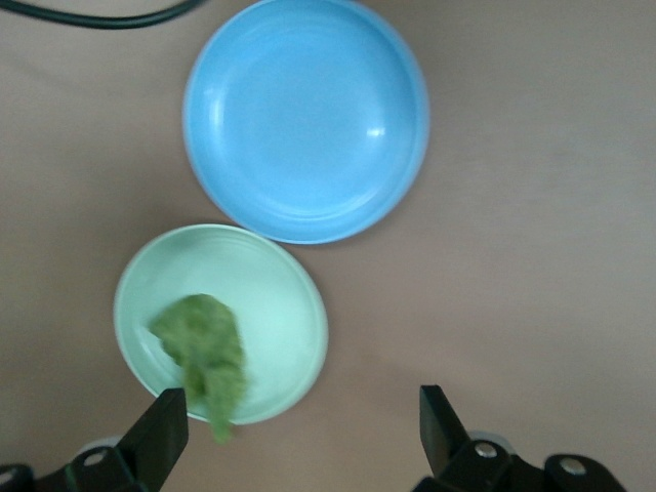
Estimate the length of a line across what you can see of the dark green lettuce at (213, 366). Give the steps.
Real size: about 11.7 cm
Edge pixels: (180, 300), (235, 410)
Size in the image = sqrt((235 - 180)^2 + (410 - 300)^2) = 123 px
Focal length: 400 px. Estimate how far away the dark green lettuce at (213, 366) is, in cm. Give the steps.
Distance from the camera = focal length * real size / size in the image = 400 * 11.7 / 123 = 38.0 cm
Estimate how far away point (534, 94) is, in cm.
32.2
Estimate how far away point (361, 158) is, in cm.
33.2
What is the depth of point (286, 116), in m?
0.339
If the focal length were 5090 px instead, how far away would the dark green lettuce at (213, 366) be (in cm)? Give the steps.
Distance from the camera = focal length * real size / size in the image = 5090 * 11.7 / 123 = 484.2 cm
